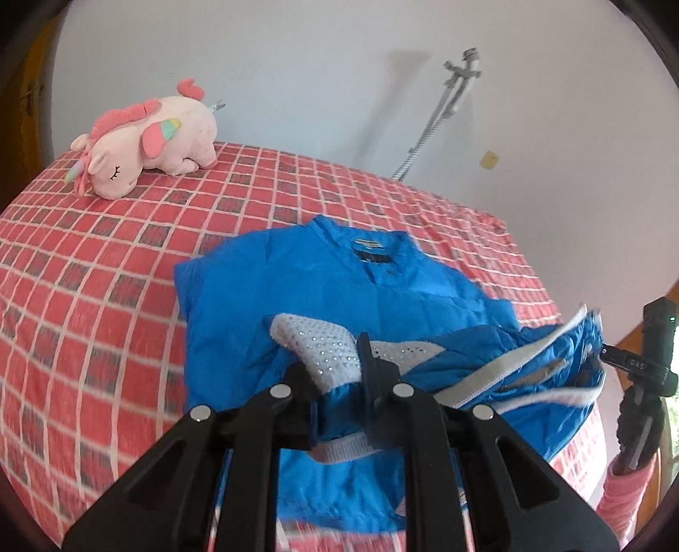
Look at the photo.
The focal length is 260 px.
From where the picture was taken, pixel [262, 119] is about 86 cm away.
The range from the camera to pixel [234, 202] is 40 cm.
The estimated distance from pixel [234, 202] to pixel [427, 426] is 42 cm.
